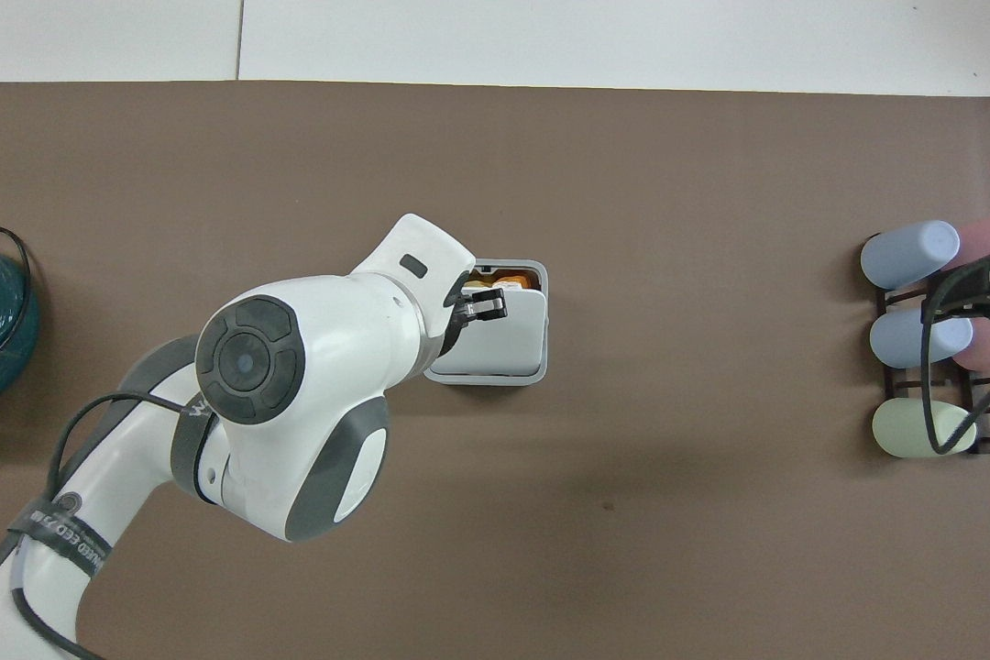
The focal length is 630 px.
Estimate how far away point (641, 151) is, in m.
0.923
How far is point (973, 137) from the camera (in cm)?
92.6
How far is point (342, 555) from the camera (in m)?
0.835
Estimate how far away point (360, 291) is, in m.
0.410
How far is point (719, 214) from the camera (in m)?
0.903
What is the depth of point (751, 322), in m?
0.887
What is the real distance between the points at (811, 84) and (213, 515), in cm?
104.9
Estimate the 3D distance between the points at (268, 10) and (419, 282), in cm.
71.8
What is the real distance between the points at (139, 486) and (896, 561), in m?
0.910
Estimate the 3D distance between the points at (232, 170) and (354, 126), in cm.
18.6
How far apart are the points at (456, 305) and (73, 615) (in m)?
0.339
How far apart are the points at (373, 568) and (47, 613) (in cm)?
50.9
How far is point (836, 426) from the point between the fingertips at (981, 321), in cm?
36.5
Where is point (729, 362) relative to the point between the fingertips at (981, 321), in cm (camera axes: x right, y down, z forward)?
-8.3, 5.3, 35.2
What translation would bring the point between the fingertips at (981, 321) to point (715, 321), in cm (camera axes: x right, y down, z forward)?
-10.1, -0.5, 35.7
